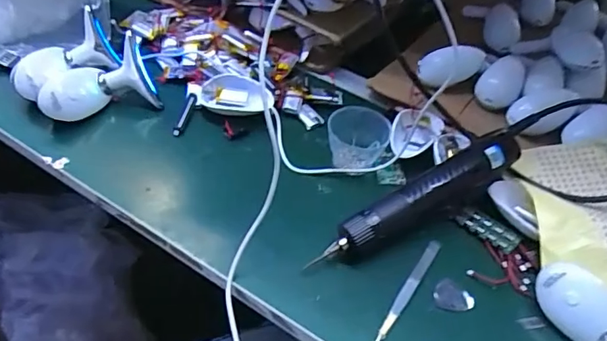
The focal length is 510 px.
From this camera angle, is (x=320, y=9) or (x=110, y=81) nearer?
(x=110, y=81)

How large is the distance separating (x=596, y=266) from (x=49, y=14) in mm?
658

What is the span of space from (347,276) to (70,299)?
0.573m

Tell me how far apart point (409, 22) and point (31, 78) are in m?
0.503

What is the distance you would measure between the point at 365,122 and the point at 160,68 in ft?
0.890

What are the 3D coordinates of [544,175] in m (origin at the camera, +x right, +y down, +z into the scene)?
(0.246, 0.005, 0.516)

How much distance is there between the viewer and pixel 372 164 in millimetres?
522

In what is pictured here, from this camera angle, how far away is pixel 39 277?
80.5 centimetres

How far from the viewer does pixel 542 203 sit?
0.464 m

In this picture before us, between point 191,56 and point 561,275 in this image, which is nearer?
point 561,275

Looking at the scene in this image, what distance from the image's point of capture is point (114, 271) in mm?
822

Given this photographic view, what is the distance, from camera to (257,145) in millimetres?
552

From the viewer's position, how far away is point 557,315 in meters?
0.413

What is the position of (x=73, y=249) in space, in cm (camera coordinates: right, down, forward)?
(-36.8, 12.7, 81.0)

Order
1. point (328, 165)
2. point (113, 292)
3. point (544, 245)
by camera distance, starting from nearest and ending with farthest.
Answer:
point (544, 245), point (328, 165), point (113, 292)

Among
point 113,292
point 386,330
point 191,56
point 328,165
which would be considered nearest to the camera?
point 386,330

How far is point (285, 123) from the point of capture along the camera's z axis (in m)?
0.569

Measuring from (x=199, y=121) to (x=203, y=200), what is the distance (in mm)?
97

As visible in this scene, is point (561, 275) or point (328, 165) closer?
point (561, 275)

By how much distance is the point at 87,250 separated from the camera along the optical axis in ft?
2.670

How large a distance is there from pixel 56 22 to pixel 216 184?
0.972 feet

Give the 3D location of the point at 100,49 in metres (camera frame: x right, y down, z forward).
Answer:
(-0.232, -0.138, 0.579)

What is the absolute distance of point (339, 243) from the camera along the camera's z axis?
1.453ft
